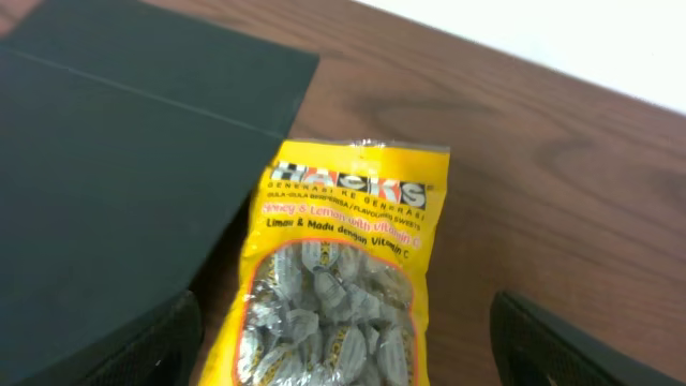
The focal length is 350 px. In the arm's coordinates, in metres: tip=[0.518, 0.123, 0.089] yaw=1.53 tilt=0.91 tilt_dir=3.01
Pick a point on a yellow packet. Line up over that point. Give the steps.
Yellow packet: pixel (327, 321)
Going straight down, the gripper lands at: (321, 338)
Error right in the picture ≈ 0.003 m
Error up in the picture ≈ 0.008 m
Picture right, in the arm's axes = (cos(yaw), sin(yaw)) = (cos(1.53), sin(1.53)) = (0.041, 0.999)
Picture up, in the arm's axes = (-sin(yaw), cos(yaw)) = (-0.999, 0.041)
Move = error right × picture right + error up × picture up = 0.003 × (0.041, 0.999) + 0.008 × (-0.999, 0.041) = (-0.008, 0.003) m
New position = tip + move = (0.518, 0.123) + (-0.008, 0.003) = (0.510, 0.126) m
Distance to move = √((-0.008)² + 0.003²) = 0.009 m
Lined up before moving (within 0.02 m)? 0.009 < 0.02, so yes
